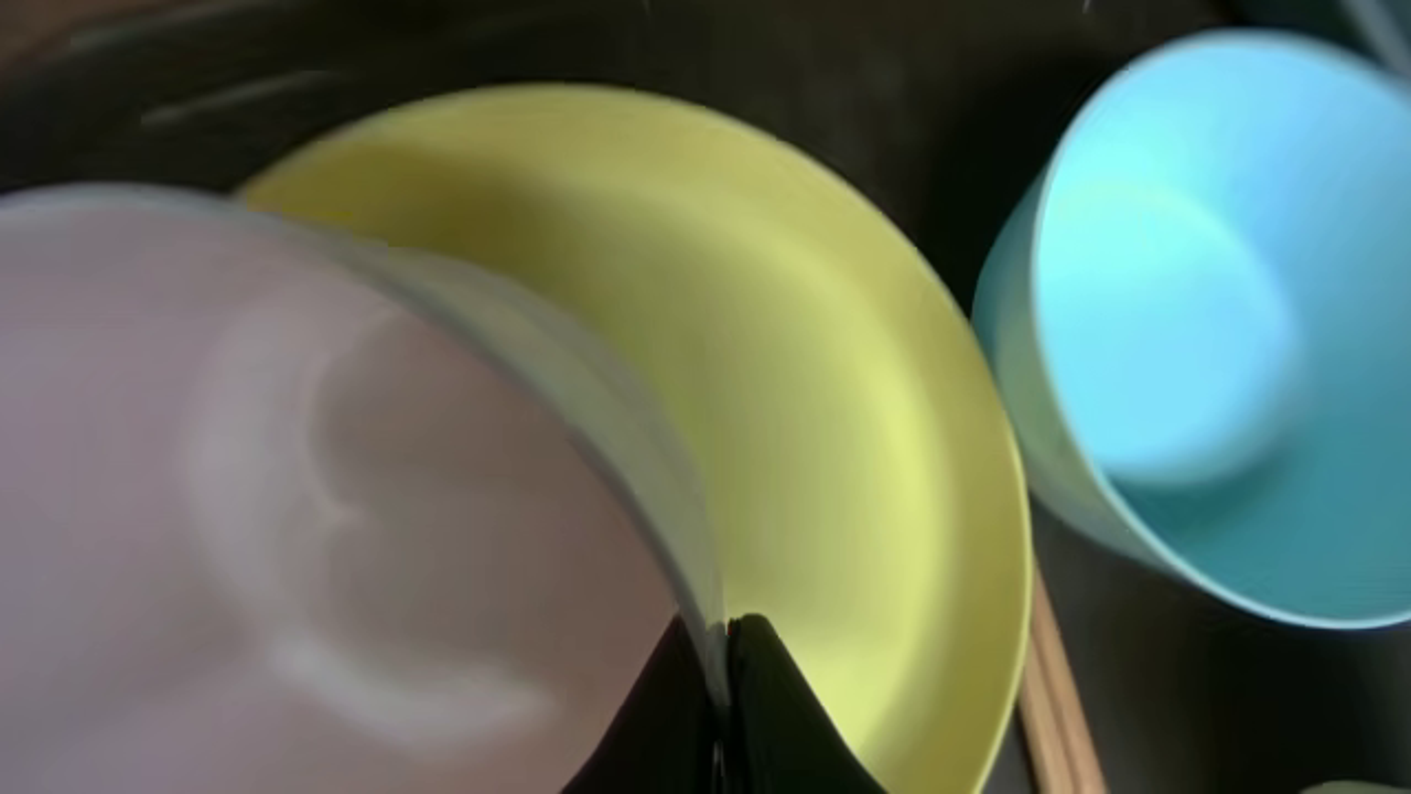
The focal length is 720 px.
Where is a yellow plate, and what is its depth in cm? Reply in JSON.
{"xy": [838, 420], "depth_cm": 16.6}
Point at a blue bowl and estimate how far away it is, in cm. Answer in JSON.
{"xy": [1193, 331], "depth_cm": 18.9}
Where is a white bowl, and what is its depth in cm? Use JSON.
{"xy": [289, 508], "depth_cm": 13.1}
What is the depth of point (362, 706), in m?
0.131
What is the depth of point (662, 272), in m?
0.168
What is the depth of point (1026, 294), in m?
0.134
